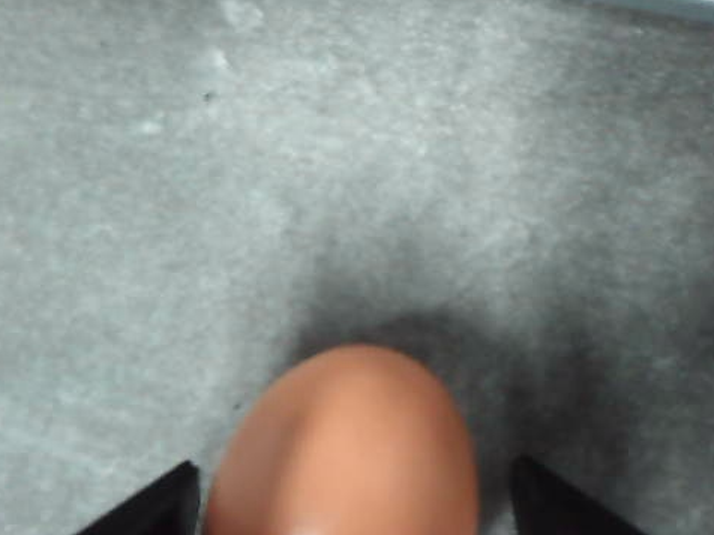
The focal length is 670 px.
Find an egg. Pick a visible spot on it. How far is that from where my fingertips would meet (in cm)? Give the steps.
Where the fingertips would meet: pixel (357, 480), depth ≈ 12.3 cm
Egg: pixel (338, 534), depth ≈ 9.4 cm
Ahead = object depth − fingertip depth = 9.4 − 12.3 = -2.9 cm
Right of the fingertips ≈ -0.3 cm
Down from the fingertips ≈ 0.0 cm
Total distance = √(ahead² + right² + down²) = √((-2.9)² + (-0.3)² + 0.0²) = 2.9 cm
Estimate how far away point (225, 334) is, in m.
0.140
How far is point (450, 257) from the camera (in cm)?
13.0
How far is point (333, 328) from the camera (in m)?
0.134
